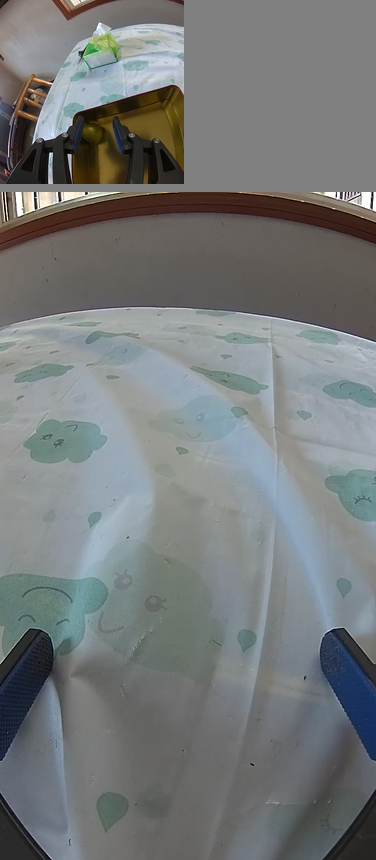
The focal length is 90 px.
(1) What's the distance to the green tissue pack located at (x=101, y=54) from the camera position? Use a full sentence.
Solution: The distance from the camera to the green tissue pack located at (x=101, y=54) comes out to 22.8 cm.
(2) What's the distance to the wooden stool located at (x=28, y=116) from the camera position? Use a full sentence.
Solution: The distance from the camera to the wooden stool located at (x=28, y=116) comes out to 46.6 cm.
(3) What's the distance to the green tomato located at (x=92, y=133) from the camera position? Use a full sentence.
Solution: The distance from the camera to the green tomato located at (x=92, y=133) comes out to 12.6 cm.
